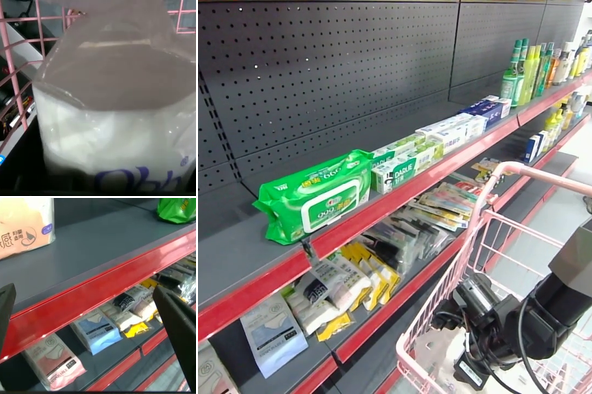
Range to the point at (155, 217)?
38.6cm

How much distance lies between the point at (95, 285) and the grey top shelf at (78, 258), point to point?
4.8cm

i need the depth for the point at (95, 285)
23.5cm

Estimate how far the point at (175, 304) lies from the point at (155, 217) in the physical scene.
33.0cm

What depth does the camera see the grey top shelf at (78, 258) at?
25.0cm

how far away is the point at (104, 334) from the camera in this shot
62.9cm

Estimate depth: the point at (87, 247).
27.5cm

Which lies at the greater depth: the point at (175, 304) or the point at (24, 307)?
the point at (24, 307)

